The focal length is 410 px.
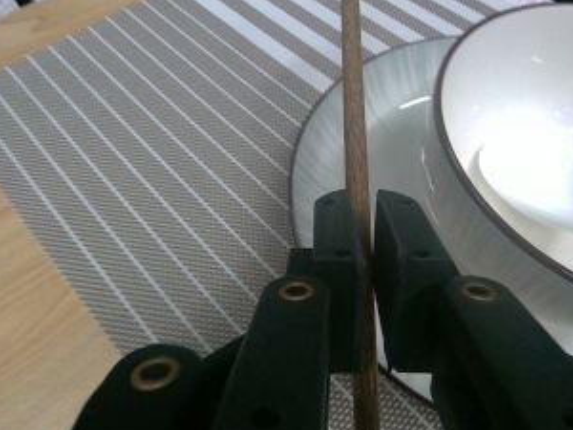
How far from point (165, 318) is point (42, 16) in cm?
22.0

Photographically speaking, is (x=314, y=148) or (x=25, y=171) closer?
(x=314, y=148)

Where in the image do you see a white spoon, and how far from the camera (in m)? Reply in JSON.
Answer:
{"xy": [568, 188], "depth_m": 0.139}

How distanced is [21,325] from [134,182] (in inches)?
2.88

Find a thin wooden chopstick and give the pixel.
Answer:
[352,77]

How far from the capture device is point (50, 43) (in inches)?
10.04

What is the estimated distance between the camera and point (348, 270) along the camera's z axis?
0.08m

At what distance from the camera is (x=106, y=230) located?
0.19 m

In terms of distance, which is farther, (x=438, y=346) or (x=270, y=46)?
(x=270, y=46)

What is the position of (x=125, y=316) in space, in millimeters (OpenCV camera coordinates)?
(-63, 40, 168)

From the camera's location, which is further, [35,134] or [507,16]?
[35,134]

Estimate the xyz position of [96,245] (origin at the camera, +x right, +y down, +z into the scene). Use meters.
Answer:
(-0.081, 0.013, 0.185)

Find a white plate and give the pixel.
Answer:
(369, 127)

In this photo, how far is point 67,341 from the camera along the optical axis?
16.6 cm

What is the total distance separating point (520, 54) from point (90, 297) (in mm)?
189

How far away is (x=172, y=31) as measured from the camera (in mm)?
255

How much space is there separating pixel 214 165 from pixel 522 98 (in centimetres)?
13.5

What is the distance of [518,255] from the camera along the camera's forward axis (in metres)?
0.10

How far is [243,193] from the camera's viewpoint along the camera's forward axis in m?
0.19

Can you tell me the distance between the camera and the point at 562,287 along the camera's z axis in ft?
0.31
